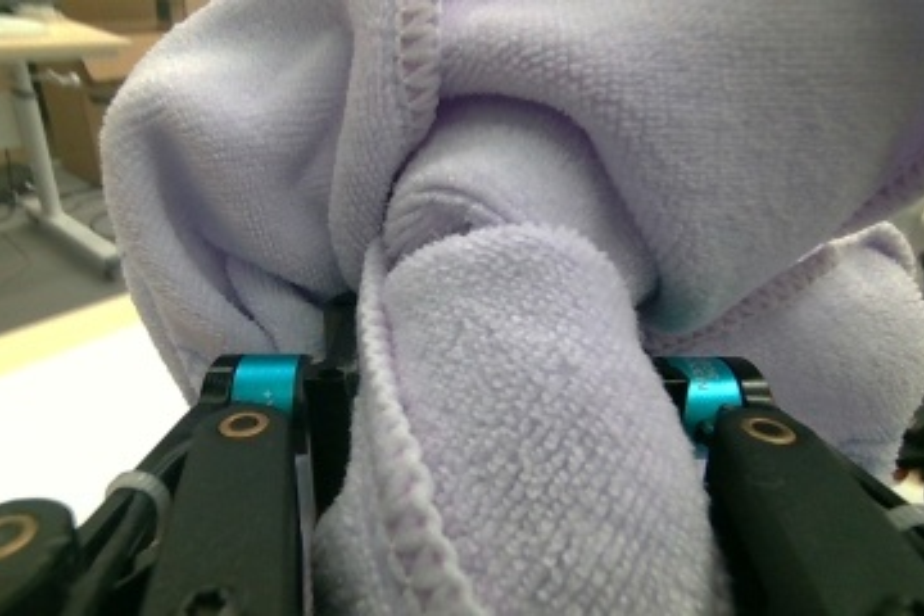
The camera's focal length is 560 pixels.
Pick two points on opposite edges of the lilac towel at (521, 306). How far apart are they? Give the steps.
Real size ≈ 16.4 cm
Edges: (139, 306), (922, 306)
Size in the image = 922 − 139 = 783 px
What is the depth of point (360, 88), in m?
0.084
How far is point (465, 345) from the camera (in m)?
0.066
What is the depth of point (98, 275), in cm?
160.6
